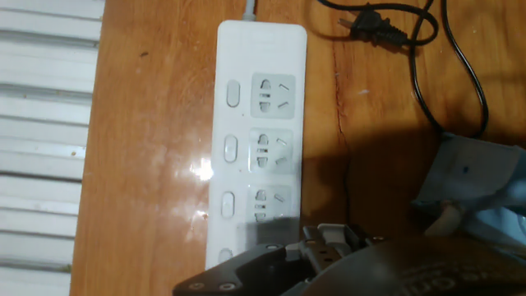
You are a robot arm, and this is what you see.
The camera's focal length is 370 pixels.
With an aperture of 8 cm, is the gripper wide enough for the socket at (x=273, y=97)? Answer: Yes
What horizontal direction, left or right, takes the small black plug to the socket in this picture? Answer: Left
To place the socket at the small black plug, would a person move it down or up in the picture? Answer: Up
